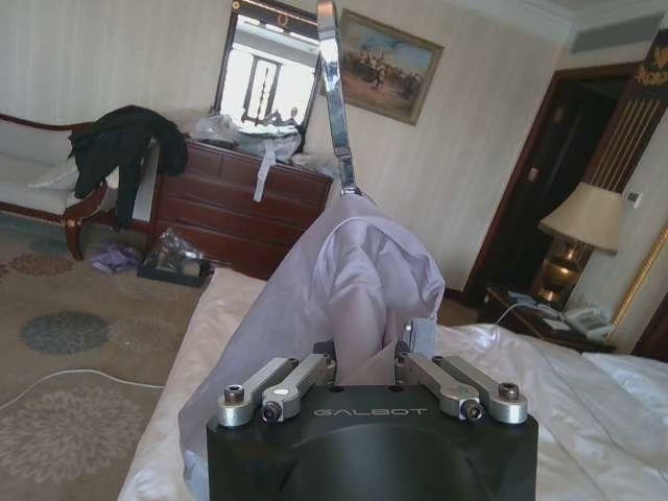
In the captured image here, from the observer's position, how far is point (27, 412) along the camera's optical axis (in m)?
1.49

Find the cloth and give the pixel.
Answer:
[355, 271]

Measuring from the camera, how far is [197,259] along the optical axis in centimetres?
295.9

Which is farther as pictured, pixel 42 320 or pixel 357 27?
pixel 357 27

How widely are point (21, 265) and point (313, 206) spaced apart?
182.8cm

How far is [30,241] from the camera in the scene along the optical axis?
8.766 feet

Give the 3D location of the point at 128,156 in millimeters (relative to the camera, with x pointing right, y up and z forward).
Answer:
(-1201, 580, 2368)

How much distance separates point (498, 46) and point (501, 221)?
1.43 metres

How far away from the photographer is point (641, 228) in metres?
2.29

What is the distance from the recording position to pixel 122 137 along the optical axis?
2373 millimetres

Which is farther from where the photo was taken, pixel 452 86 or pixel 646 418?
pixel 452 86

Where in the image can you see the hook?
[334, 94]

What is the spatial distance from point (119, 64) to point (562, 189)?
11.693 ft

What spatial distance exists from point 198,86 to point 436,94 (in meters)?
1.85

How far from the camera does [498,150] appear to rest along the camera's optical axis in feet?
11.59

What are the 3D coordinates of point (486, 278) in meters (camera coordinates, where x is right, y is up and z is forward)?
(1.388, -0.204, 3.780)

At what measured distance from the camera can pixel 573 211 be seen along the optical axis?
232.3cm

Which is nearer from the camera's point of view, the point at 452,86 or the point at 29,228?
the point at 29,228

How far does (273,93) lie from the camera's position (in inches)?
121.42
